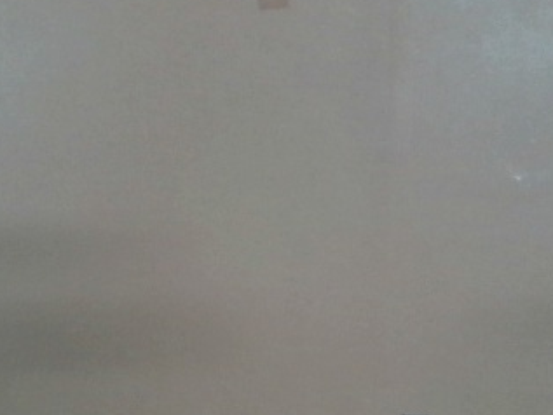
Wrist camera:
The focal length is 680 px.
viewer distance to the spot at (311, 269): 557 mm
measured distance the spot at (203, 115) to the spot at (105, 203): 107 mm
measured depth of the spot at (269, 377): 570 mm
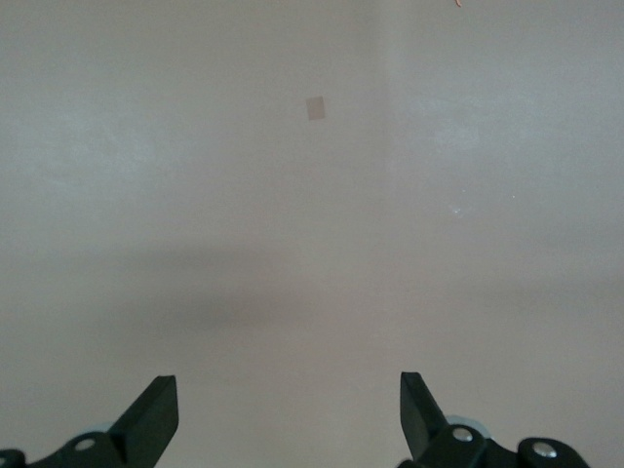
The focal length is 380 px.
viewer distance to the spot at (349, 252): 556 mm
measured distance the spot at (349, 252) to the spot at (177, 140): 294 mm
measured depth of the spot at (122, 435): 114 mm
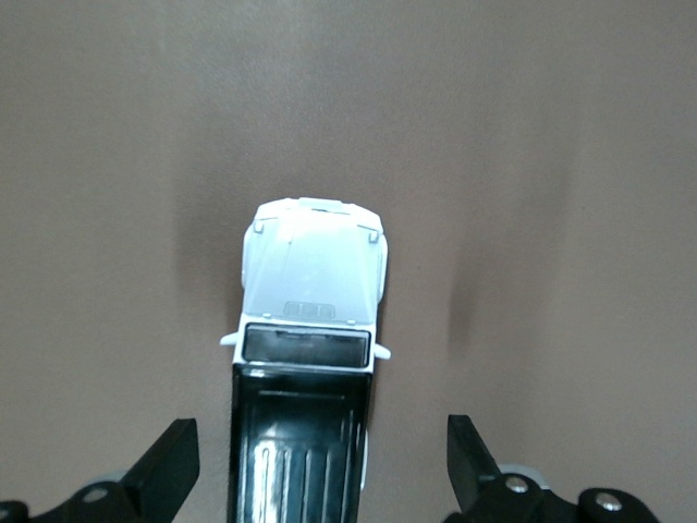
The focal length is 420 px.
viewer distance to the spot at (532, 160): 174 mm
measured distance the spot at (185, 337) to the spot at (532, 160): 163 mm
measured depth of the spot at (185, 337): 179 mm
